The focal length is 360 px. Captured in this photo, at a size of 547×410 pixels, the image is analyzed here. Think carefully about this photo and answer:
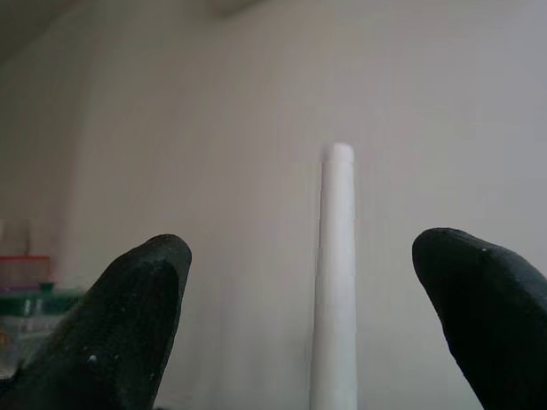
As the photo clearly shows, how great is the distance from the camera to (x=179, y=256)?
0.09 metres

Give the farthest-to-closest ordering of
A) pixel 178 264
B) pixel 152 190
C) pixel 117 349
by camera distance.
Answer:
pixel 152 190, pixel 178 264, pixel 117 349

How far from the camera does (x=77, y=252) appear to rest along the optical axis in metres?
0.85

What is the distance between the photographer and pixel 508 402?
6.2 cm

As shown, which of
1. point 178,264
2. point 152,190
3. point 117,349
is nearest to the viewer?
point 117,349

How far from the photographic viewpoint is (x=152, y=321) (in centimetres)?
7.2

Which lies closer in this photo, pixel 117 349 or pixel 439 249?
pixel 117 349

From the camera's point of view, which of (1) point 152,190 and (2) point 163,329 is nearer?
(2) point 163,329

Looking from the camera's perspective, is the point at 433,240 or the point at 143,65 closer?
the point at 433,240

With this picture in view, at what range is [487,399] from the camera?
0.07 m

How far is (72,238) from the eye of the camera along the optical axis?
0.88 m

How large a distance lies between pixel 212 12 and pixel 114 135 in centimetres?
36.6

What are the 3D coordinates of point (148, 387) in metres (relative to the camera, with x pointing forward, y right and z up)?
(0.070, -0.024, -0.035)

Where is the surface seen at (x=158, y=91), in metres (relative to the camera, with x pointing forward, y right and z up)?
(0.839, -0.265, 0.261)

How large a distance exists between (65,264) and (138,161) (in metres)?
0.31

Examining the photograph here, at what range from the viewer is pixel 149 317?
7.1cm

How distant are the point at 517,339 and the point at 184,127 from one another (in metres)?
0.79

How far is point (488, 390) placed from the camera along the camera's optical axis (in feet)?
0.22

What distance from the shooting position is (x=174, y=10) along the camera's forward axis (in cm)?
87.2

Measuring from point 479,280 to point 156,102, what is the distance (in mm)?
860

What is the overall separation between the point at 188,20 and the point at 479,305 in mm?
928

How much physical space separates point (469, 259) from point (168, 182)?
75.2 centimetres

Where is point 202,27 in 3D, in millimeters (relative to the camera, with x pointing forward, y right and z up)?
(828, -161, 405)
